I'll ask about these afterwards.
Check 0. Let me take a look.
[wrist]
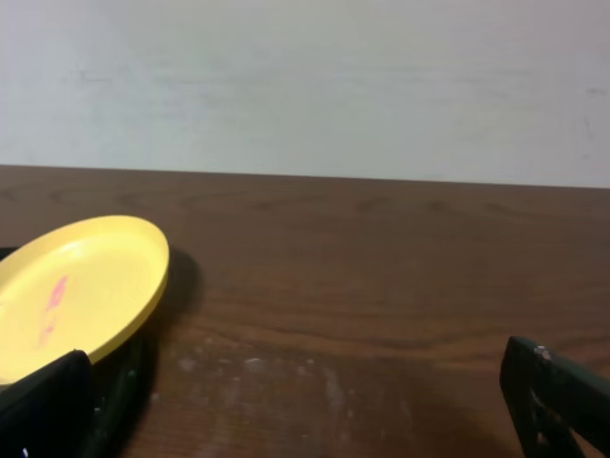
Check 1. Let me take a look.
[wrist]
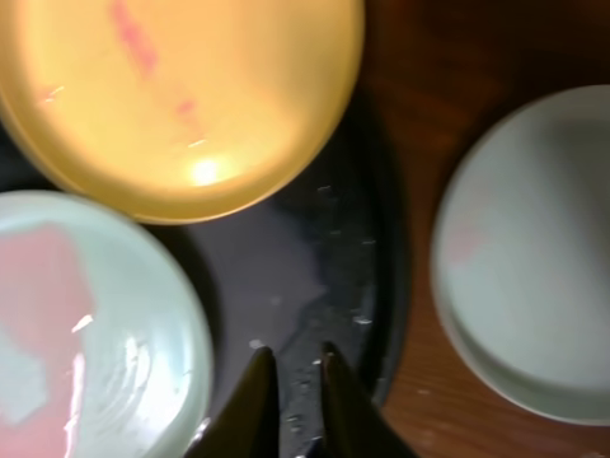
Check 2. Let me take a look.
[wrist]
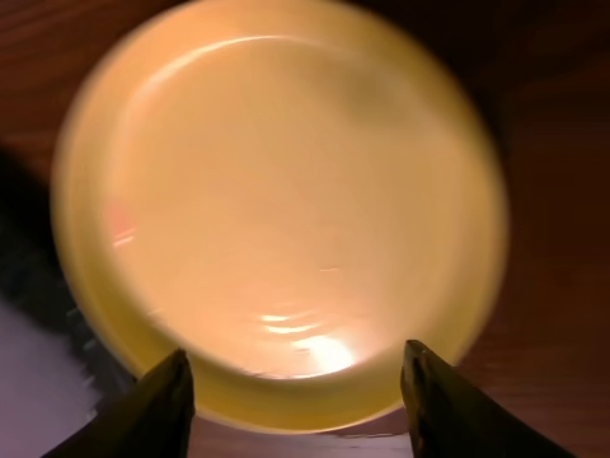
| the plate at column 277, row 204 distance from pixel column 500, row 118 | 9.6 centimeters |
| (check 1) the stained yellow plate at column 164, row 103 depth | 22.7 centimeters |
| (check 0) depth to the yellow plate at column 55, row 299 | 35.2 centimeters |
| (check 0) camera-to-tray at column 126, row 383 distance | 29.0 centimeters |
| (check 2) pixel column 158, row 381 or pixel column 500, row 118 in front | pixel column 158, row 381 |
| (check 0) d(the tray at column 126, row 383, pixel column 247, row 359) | 9.0 centimeters |
